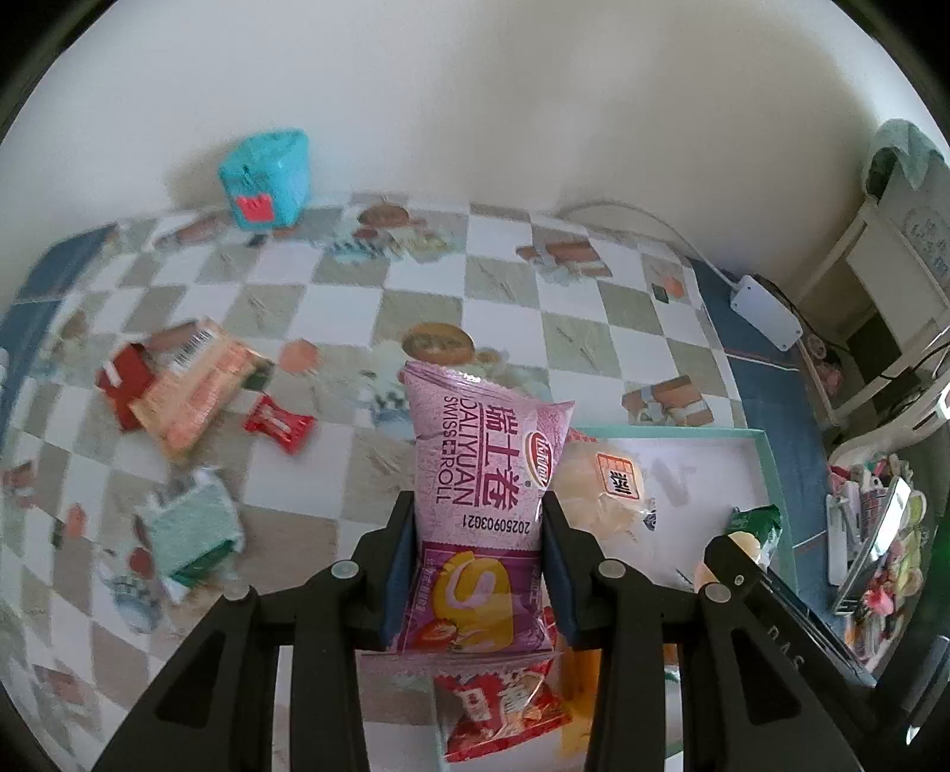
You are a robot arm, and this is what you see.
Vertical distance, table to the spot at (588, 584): 13.3 cm
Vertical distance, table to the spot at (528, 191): 2.6 cm
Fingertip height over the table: 8.2 cm
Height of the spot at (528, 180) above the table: 3.9 cm
